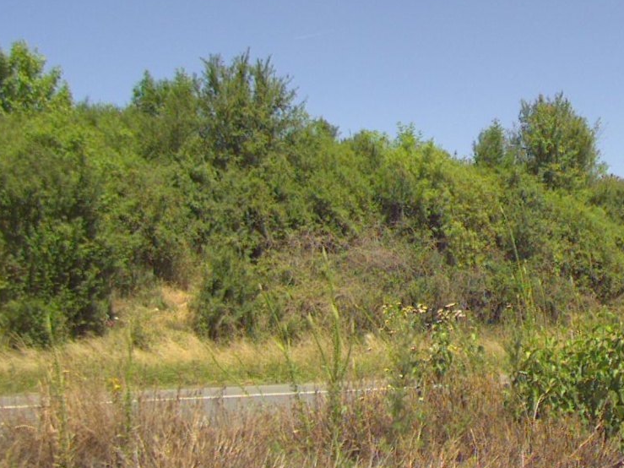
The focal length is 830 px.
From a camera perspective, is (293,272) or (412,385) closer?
(412,385)

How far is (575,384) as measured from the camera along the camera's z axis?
4.10 metres

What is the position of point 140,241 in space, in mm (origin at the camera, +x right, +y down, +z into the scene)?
(-5202, 235, 26746)

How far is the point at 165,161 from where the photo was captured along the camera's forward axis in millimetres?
28839

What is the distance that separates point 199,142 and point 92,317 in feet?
28.4

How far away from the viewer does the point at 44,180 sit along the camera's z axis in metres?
13.3

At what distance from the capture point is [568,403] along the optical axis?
4.13m

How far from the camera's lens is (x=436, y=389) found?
13.1ft

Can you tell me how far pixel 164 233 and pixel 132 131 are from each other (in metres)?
5.05

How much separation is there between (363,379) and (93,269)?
68.5 feet

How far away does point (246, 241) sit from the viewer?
1113 inches

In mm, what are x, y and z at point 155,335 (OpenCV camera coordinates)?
(-4374, 2810, 24414)

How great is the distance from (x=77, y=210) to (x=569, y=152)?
21.7 m

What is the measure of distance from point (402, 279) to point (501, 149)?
1282 cm

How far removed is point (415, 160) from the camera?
106ft

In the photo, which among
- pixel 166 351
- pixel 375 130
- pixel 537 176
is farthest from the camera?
pixel 537 176

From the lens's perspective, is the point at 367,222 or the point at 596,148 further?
the point at 596,148

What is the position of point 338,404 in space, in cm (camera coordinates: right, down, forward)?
(13, 77, 389)

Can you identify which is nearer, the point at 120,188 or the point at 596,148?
the point at 120,188

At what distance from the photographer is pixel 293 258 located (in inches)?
1119

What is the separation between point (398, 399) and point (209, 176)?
25.7m

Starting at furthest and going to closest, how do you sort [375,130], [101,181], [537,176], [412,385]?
[537,176], [375,130], [101,181], [412,385]

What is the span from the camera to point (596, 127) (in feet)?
131
